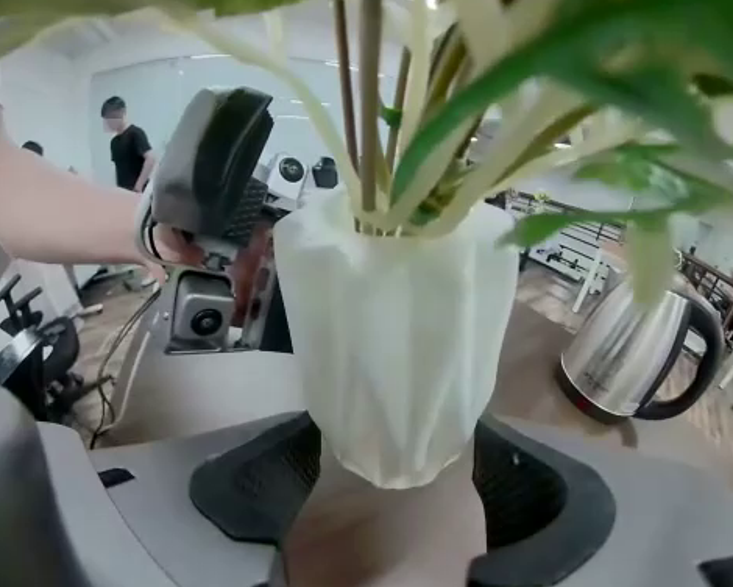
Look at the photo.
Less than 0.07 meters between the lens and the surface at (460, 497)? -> No.
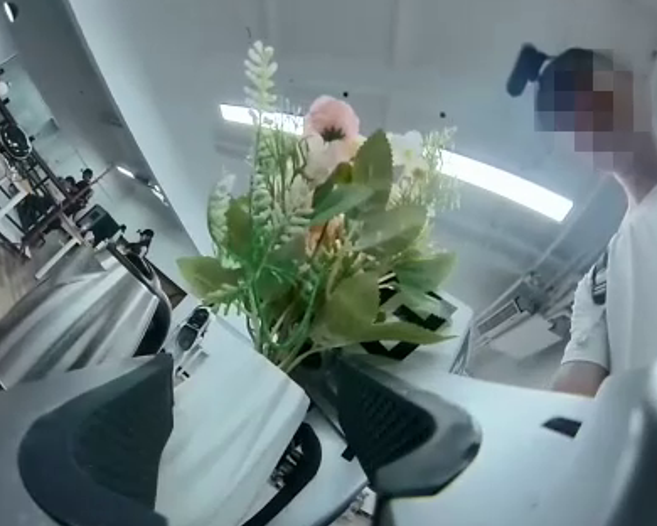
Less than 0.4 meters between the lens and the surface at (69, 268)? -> Yes.
